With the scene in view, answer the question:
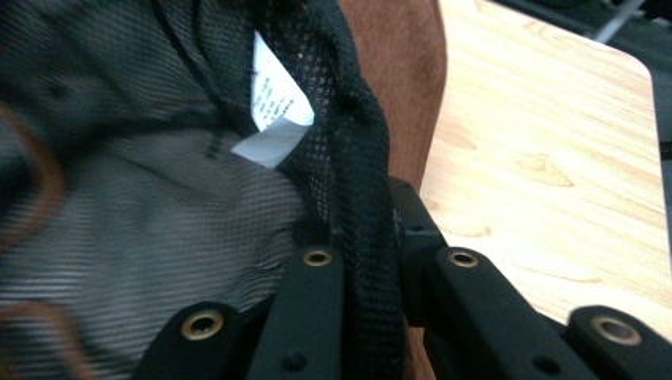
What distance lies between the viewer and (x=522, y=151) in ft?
0.775

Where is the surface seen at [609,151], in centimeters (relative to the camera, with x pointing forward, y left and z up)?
(24.9, -19.9, 2.8)

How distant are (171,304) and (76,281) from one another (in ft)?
0.138

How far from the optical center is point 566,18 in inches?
59.48

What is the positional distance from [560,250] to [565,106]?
13.1 cm

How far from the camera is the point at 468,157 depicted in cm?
22.6

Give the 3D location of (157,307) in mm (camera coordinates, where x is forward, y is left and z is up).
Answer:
(147, 76, -51)

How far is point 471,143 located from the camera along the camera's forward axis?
0.233 meters

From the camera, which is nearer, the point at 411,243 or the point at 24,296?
the point at 411,243

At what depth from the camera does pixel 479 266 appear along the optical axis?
6.9 cm

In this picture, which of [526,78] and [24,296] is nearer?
[24,296]

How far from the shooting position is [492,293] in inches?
2.43

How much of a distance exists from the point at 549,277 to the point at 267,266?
0.504 feet

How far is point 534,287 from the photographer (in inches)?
7.30

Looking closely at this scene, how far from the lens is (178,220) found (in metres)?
0.172

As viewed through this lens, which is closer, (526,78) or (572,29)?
(526,78)

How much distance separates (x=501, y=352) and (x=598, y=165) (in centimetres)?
25.2
